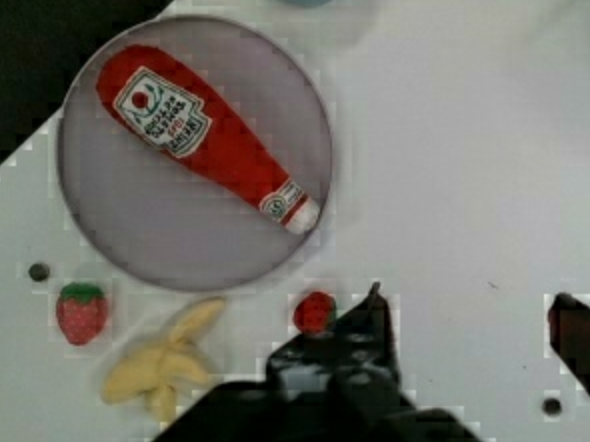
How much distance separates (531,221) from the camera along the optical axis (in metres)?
0.57

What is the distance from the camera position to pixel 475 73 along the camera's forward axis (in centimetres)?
57.2

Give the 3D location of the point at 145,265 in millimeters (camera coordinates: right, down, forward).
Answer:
(-138, 41, 596)

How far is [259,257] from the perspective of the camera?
23.16 inches

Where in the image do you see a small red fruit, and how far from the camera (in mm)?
[315,311], 580 mm

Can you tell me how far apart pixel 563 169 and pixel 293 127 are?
0.843 ft

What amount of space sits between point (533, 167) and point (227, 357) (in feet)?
1.11

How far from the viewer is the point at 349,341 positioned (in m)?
0.13

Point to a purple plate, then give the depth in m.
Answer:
(111,223), 0.593 m

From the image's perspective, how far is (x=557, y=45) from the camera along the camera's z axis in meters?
0.56

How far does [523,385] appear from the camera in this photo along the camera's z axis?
0.57 metres

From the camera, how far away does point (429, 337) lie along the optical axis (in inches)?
22.93

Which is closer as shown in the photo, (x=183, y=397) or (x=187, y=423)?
(x=187, y=423)

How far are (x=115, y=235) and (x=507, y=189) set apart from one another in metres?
0.37

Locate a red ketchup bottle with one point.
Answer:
(205, 145)

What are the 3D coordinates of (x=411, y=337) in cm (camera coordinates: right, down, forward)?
(11.0, 11.0, 58.4)

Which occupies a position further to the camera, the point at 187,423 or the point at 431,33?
the point at 431,33

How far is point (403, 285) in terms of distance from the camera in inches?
22.98

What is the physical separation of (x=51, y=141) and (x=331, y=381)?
1.835 feet
